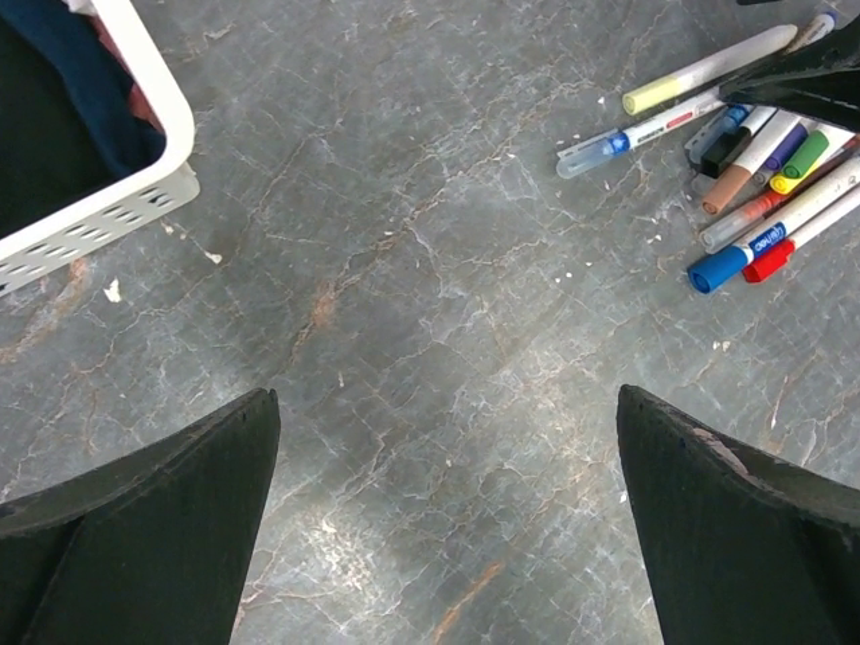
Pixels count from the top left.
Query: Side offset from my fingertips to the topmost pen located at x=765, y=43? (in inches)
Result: It comes to 7.4 inches to the right.
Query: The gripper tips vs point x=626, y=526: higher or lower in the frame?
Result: In the frame, the gripper tips appear higher than point x=626, y=526.
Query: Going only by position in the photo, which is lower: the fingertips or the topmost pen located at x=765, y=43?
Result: The fingertips are lower in the photo.
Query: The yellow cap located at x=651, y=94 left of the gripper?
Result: nope
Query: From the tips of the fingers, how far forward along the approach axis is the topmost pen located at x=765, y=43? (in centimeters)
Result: I'd say 26.3 centimeters.
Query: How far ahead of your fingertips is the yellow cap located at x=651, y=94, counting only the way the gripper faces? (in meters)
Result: 0.224 meters.
